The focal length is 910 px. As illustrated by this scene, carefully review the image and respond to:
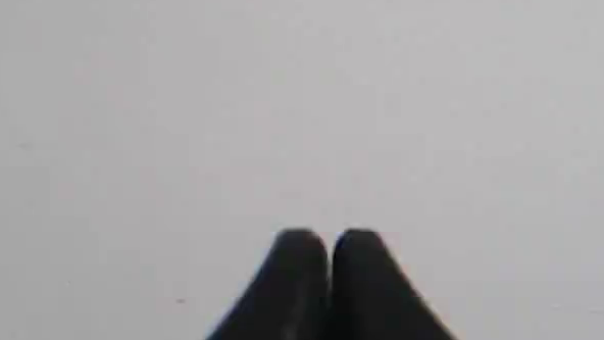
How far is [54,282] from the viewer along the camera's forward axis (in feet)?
1.095

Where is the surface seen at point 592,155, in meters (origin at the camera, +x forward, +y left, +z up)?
(0.439, -0.140, 0.007)

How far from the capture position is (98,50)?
0.447m

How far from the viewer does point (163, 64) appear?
0.447 meters

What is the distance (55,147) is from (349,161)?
12.8cm

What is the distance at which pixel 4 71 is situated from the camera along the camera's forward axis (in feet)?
1.387

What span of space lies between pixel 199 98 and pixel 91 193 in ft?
0.269

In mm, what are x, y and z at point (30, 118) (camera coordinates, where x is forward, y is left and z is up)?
(401, 118, 22)

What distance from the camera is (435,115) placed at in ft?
1.467

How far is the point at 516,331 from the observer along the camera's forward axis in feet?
1.147

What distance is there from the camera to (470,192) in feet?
1.335

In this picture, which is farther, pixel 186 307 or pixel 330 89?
pixel 330 89

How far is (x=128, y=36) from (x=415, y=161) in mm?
161

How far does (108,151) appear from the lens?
0.392m

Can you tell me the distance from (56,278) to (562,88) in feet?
0.923

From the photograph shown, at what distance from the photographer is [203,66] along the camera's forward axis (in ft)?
1.479

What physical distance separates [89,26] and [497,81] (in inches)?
8.41

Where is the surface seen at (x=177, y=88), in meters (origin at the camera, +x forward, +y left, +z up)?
(0.434, 0.060, 0.039)

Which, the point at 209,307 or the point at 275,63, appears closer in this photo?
the point at 209,307

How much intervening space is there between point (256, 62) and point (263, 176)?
3.43 inches
